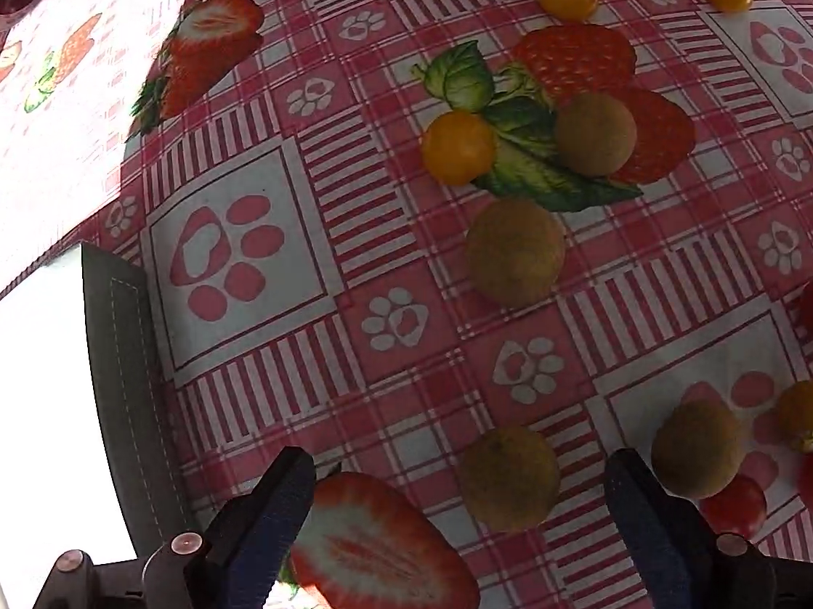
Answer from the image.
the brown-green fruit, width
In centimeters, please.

roughly 2.5 cm

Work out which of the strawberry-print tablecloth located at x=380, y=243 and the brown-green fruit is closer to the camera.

the brown-green fruit

